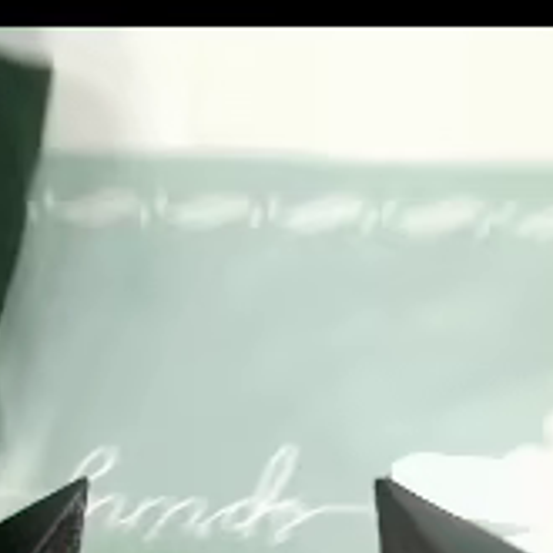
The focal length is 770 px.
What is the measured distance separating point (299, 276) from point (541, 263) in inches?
3.03

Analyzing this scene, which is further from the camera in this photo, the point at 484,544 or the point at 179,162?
the point at 179,162

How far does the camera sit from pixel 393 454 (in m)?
0.28

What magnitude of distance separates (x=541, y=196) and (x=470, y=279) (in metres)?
0.03

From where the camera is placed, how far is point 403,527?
0.560 feet

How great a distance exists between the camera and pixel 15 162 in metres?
0.24

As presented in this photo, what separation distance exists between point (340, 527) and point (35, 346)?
5.27 inches

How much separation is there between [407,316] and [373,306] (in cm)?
1.2

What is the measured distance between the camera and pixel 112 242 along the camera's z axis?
0.25 metres

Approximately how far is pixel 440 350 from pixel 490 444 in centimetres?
4.2

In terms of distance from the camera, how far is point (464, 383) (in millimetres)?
268

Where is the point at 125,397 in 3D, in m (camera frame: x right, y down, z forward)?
(-0.054, 0.043, 0.272)

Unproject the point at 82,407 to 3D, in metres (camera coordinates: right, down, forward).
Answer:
(-0.071, 0.048, 0.274)

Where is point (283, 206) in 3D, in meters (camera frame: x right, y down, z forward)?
(0.002, -0.022, 0.247)

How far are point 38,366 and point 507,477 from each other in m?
0.17

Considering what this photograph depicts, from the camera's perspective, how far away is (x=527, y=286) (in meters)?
0.26

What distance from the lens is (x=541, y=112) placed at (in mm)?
239

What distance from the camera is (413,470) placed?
281mm

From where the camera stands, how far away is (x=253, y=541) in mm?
295
